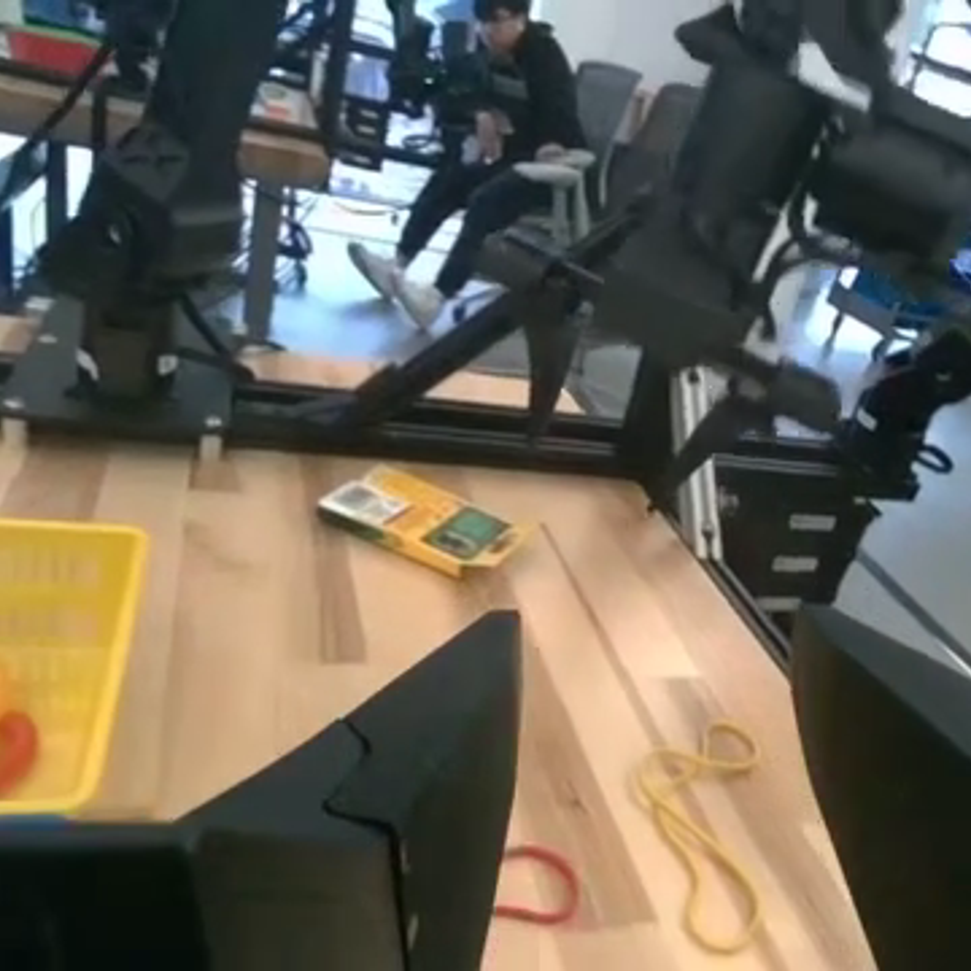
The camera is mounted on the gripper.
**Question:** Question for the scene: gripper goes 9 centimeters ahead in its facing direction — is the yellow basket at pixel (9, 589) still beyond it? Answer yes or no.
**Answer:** yes

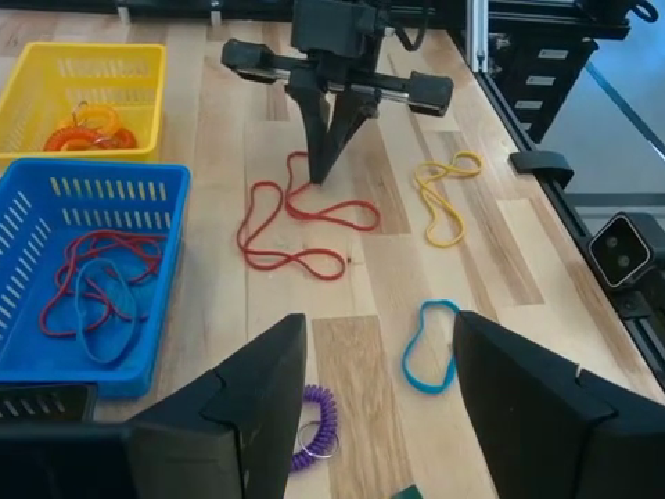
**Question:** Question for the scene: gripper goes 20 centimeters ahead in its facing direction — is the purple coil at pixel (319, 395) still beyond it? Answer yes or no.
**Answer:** no

